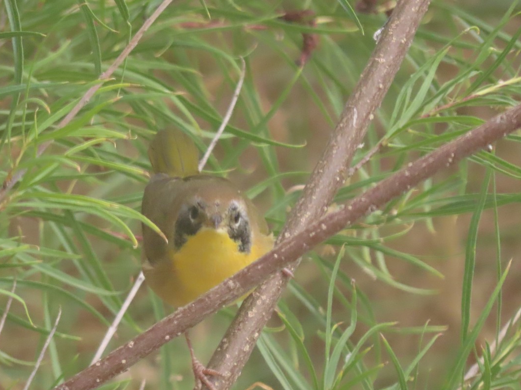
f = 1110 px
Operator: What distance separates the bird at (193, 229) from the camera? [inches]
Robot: 16.1 inches
